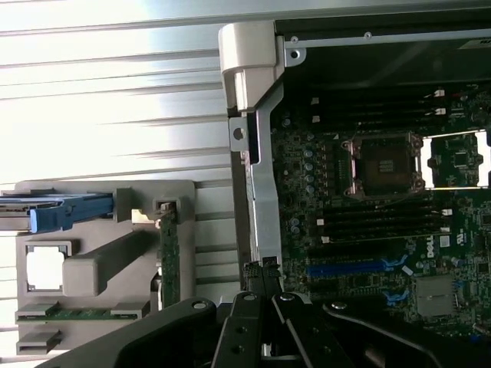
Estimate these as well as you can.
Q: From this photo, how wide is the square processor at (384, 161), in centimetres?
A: It's about 8.1 centimetres across.
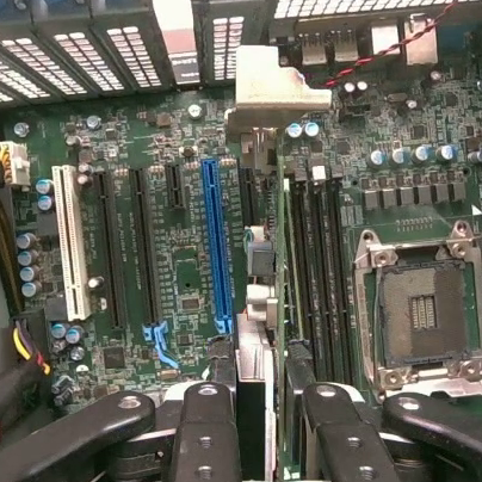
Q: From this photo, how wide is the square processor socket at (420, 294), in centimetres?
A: It's about 4.9 centimetres across.
